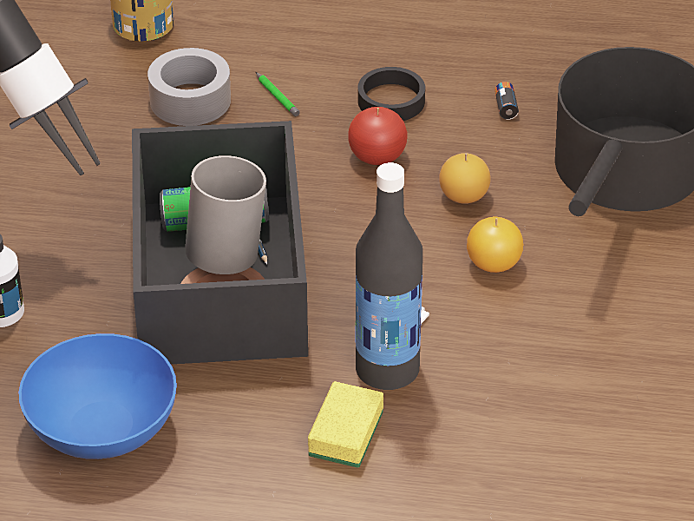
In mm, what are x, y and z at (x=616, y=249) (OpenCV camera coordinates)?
(338, -14, 2712)

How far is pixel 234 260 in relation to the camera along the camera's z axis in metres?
2.601

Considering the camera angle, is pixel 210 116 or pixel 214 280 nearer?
pixel 214 280

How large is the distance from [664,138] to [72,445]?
37.24 inches

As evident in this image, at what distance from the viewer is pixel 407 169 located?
282.9 centimetres

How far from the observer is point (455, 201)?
2762 mm

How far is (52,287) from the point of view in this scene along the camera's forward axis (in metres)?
2.662

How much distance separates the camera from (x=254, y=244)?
261.0cm

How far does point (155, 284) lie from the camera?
2.661 metres

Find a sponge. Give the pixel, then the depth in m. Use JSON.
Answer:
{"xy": [345, 424], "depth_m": 2.445}

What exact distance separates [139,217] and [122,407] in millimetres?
234

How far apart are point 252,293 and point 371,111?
1.352ft

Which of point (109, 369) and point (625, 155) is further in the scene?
point (625, 155)

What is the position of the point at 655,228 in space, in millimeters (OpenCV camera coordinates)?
(392, -40, 2741)

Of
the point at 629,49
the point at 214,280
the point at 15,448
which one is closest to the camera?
the point at 15,448

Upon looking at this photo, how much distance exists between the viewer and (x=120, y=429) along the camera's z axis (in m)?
2.479

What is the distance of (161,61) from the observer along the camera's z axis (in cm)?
292.4

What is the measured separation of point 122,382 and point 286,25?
74.5cm
